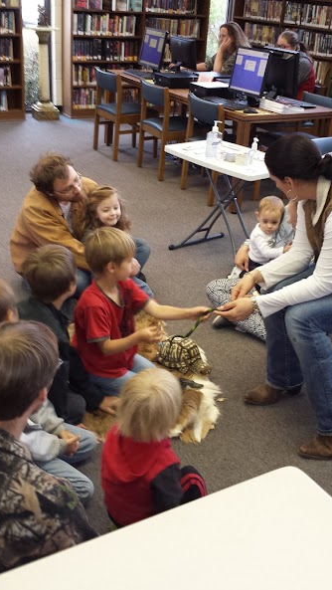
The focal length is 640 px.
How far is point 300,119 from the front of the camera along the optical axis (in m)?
4.90

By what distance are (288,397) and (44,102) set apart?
5670mm

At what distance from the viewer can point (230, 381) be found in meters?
2.74

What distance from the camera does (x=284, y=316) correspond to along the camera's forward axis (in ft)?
7.65

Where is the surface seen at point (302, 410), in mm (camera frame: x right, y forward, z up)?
(551, 2571, -464)

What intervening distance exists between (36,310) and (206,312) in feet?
1.98

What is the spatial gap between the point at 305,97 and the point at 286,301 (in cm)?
366

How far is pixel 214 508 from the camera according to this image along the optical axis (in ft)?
3.65

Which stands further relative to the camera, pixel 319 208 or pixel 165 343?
pixel 165 343

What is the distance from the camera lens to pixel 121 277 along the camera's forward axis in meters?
2.27

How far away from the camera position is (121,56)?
7.51 metres

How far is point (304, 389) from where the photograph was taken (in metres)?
2.72

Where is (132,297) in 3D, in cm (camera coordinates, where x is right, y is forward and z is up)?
(-12, 238, -1)

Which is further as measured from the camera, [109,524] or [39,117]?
[39,117]

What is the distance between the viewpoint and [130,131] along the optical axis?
6135 millimetres

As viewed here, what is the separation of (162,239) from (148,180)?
4.61ft

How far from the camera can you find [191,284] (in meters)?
3.57

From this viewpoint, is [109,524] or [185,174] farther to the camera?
[185,174]

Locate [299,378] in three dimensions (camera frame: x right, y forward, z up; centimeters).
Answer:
(54, 259, -34)

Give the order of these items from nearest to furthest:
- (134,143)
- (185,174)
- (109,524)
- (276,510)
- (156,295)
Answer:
(276,510)
(109,524)
(156,295)
(185,174)
(134,143)

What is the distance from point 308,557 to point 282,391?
1.62 m

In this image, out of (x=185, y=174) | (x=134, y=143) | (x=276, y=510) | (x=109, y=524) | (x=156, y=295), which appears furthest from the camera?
(x=134, y=143)

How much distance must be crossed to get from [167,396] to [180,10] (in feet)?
23.9
